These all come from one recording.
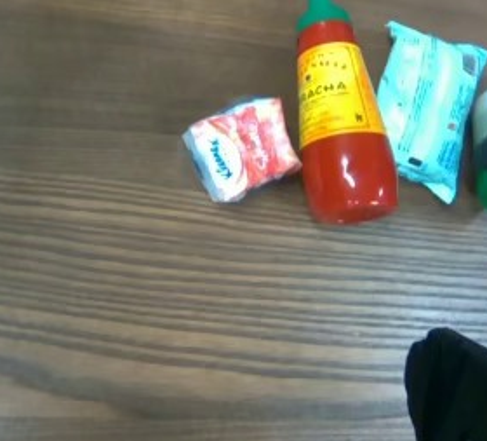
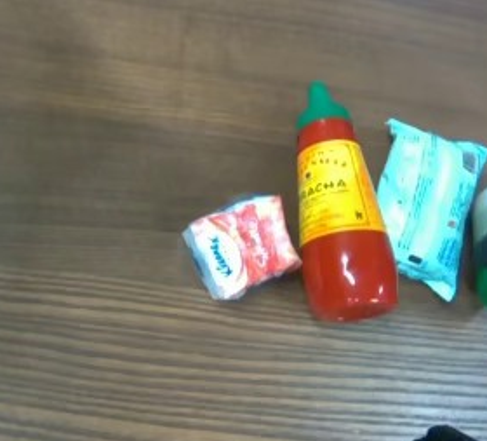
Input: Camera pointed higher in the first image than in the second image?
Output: no
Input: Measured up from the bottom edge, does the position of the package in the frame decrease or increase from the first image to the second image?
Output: decrease
